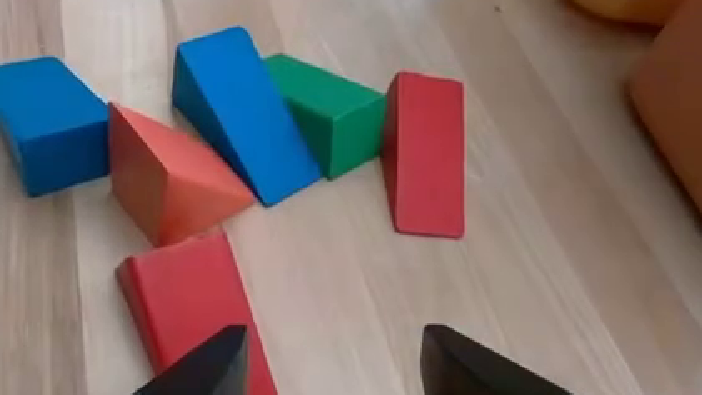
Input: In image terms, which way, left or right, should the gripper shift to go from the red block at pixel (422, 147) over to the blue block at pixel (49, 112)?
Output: Left.
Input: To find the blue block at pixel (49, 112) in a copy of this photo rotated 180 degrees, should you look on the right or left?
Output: Right.
